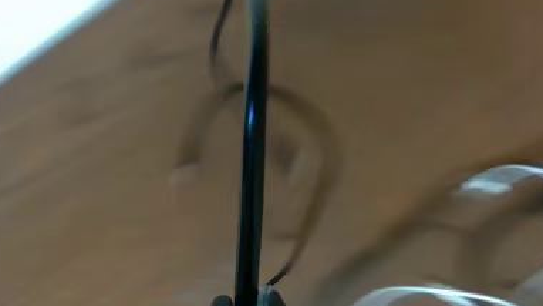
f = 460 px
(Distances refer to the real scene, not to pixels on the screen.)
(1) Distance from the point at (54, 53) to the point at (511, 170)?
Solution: 0.445m
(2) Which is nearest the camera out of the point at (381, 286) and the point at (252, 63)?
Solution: The point at (381, 286)
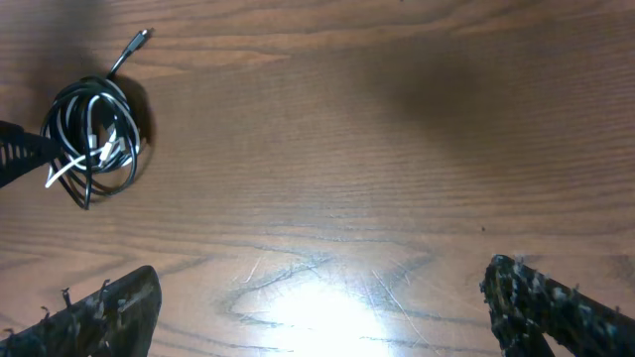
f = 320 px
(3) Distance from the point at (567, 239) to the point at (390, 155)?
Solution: 0.143m
